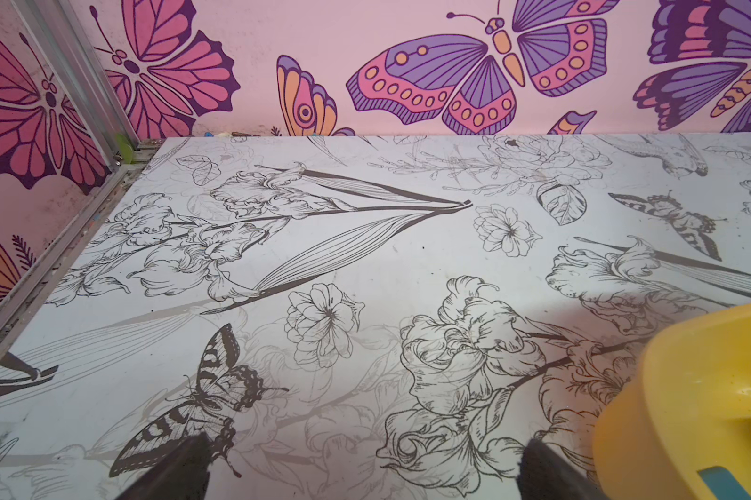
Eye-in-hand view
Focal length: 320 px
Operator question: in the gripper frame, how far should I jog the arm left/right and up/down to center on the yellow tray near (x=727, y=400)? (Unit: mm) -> It's 204 millimetres to the right and 53 millimetres down in the gripper's frame.
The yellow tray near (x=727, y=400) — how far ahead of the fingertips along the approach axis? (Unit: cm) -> Estimated 7.0 centimetres.
